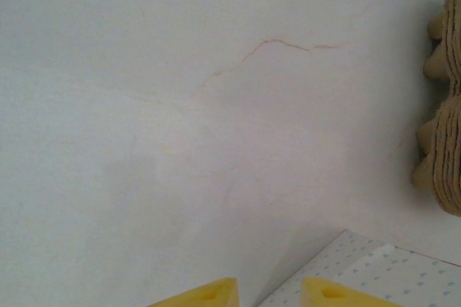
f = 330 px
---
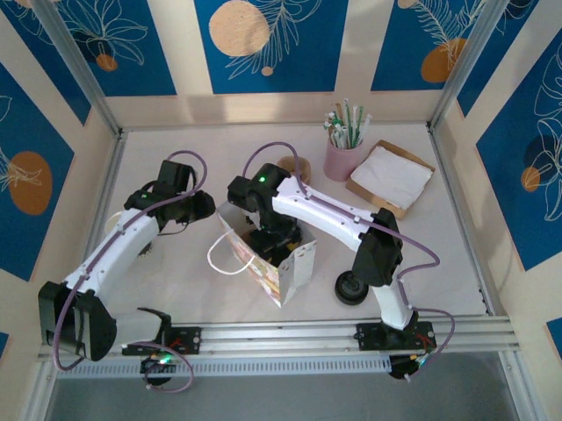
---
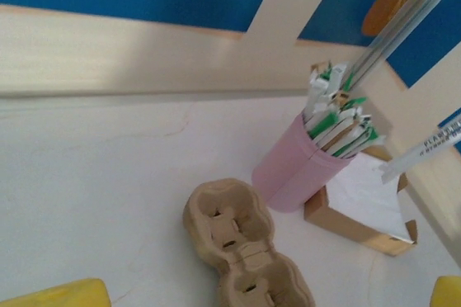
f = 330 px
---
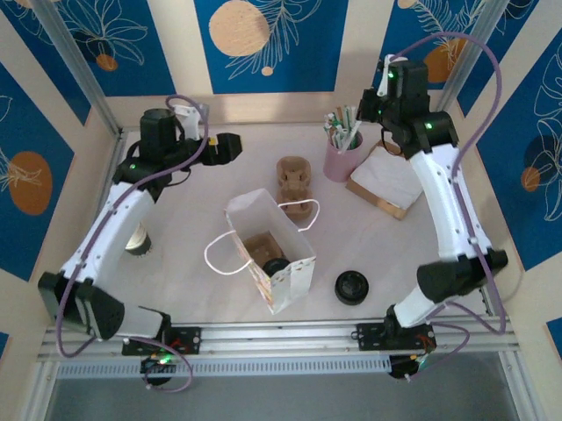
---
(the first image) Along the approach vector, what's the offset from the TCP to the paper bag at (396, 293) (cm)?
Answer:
7.4 cm.
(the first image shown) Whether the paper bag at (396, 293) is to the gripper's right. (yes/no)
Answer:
Yes.
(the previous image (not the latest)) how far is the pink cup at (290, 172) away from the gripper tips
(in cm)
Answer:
38.9 cm.
